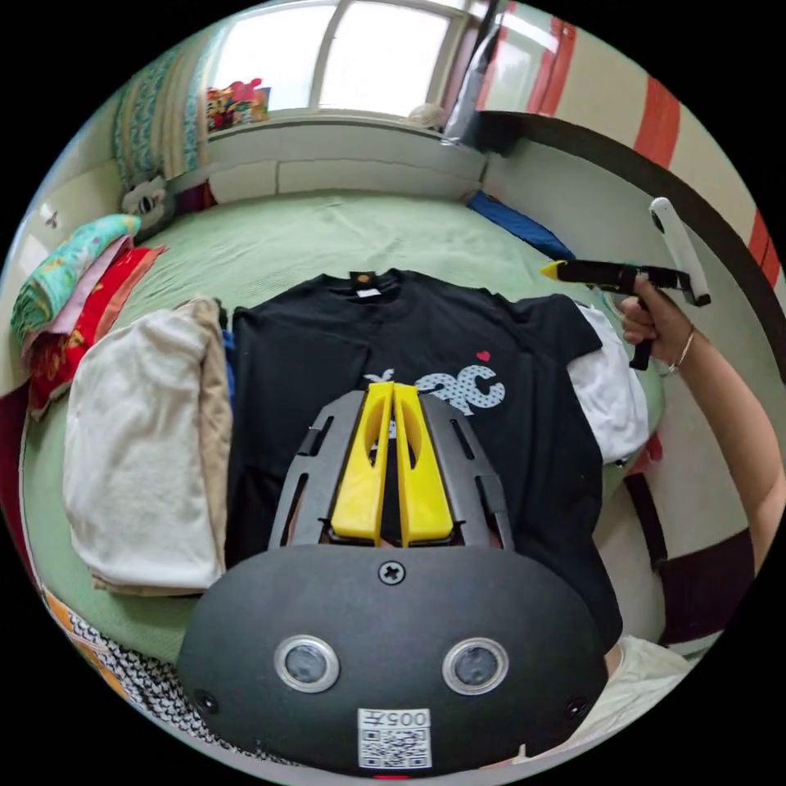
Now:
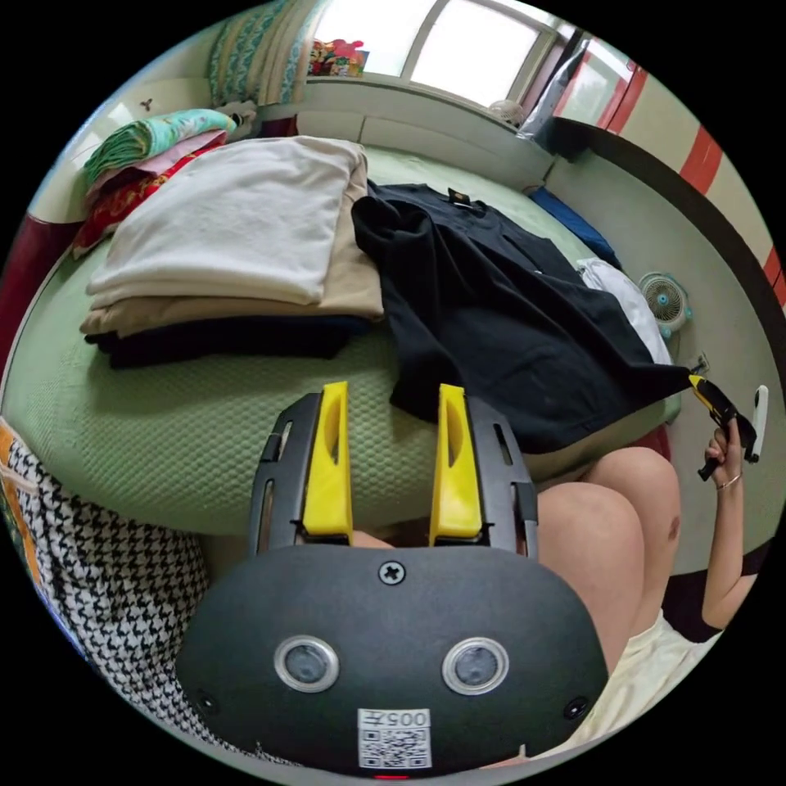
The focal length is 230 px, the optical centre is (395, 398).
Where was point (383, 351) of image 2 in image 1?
hidden
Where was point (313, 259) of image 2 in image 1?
[200, 544]
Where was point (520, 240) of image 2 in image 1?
[445, 315]
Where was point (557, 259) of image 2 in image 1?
[496, 323]
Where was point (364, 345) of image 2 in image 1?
hidden
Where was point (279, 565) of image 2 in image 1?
on the gripper
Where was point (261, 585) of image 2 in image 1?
on the gripper
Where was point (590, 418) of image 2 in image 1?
hidden
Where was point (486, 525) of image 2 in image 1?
on the gripper
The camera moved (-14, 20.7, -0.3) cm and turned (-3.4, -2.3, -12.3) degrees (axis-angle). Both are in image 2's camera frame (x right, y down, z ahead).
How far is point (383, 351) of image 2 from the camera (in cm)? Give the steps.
Same point in image 1: hidden, so can't triangulate
Depth by eye ≈ 21.3 cm
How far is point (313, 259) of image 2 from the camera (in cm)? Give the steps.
Same point in image 1: (200, 544)
Lens distortion: too large to triangulate
Depth by eye ≈ 16.6 cm
